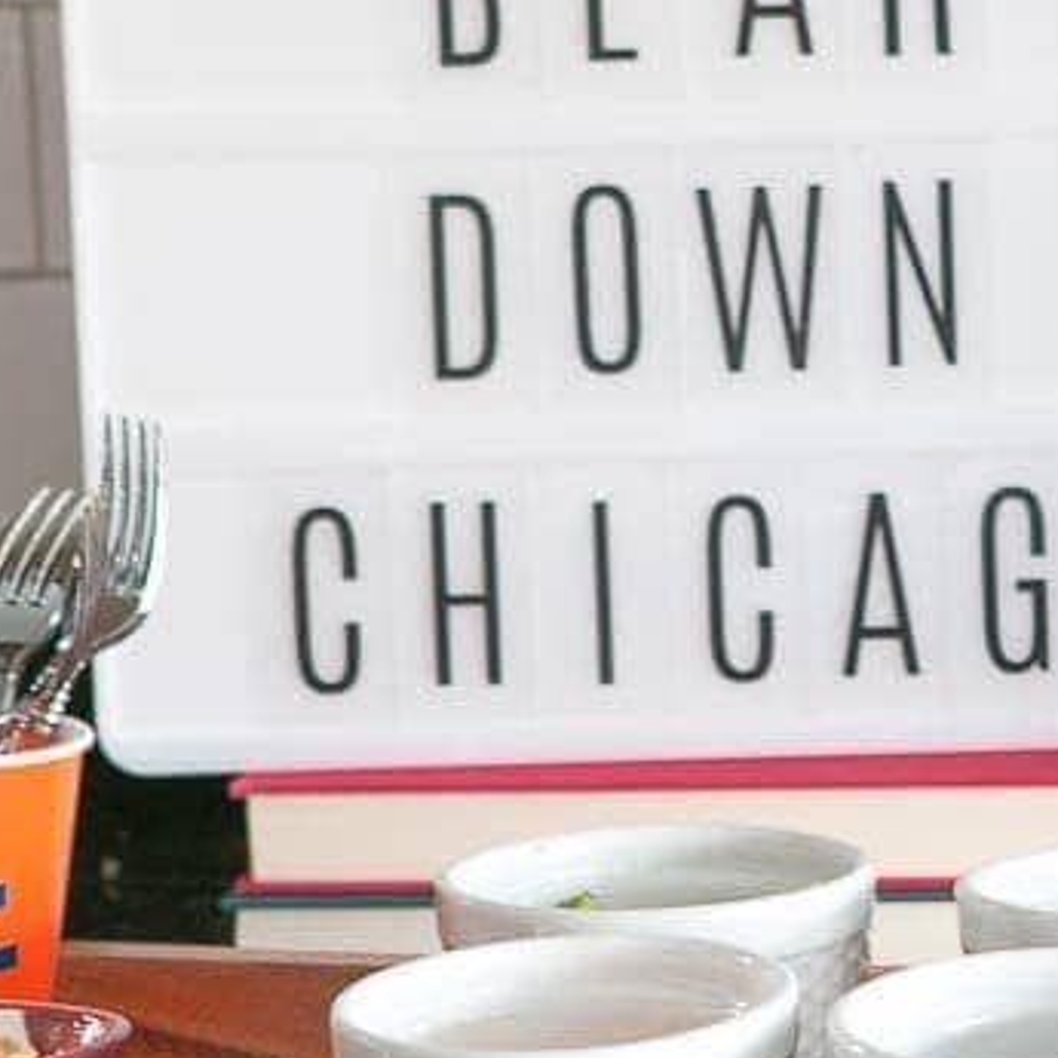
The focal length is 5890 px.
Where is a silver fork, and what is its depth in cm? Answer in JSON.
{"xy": [102, 575], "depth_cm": 140.8}
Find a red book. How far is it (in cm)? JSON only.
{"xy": [685, 795], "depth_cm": 152.4}
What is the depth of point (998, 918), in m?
1.271
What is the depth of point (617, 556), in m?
1.532
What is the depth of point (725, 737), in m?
1.536
